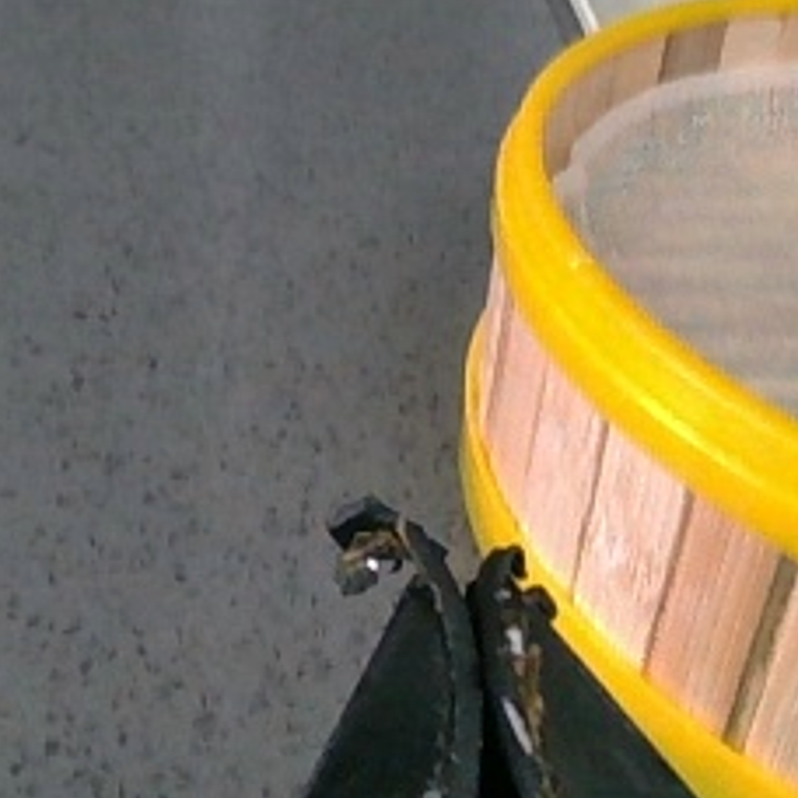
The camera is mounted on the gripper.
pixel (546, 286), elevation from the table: 6.3 centimeters.
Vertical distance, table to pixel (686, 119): 4.3 centimeters.
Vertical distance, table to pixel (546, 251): 6.6 centimeters.
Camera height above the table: 17.1 centimeters.
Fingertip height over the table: 9.8 centimeters.
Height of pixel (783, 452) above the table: 6.5 centimeters.
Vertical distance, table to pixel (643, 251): 3.1 centimeters.
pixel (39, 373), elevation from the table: 0.0 centimeters.
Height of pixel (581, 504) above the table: 3.5 centimeters.
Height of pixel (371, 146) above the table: 0.0 centimeters.
